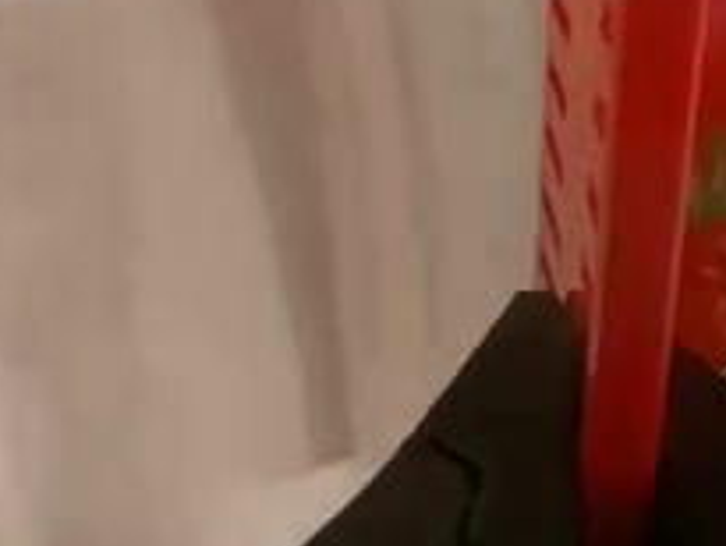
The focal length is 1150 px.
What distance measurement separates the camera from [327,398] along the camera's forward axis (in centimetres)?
34.3

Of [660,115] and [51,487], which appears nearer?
[660,115]

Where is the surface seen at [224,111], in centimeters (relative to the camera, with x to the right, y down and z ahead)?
(-3.4, -4.1, 29.5)

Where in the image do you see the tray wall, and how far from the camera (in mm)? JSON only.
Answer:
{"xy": [635, 257], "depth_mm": 70}

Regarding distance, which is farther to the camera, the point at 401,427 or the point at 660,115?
the point at 401,427

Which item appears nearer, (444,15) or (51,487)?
(444,15)

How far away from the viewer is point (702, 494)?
0.225 ft

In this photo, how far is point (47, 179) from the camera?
11.48 inches

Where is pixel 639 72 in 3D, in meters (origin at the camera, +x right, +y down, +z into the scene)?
(0.016, -0.012, 0.066)

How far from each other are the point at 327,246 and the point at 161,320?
4.8cm

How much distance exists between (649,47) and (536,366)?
0.03 metres

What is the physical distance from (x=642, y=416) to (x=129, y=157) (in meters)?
0.23

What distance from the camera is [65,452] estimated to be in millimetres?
329

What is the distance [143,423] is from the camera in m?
0.33

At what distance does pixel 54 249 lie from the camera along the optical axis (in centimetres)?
30.1

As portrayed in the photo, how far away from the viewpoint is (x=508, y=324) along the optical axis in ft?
0.32

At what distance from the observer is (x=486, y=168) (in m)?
0.32

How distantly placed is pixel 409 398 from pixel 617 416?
27.7 cm
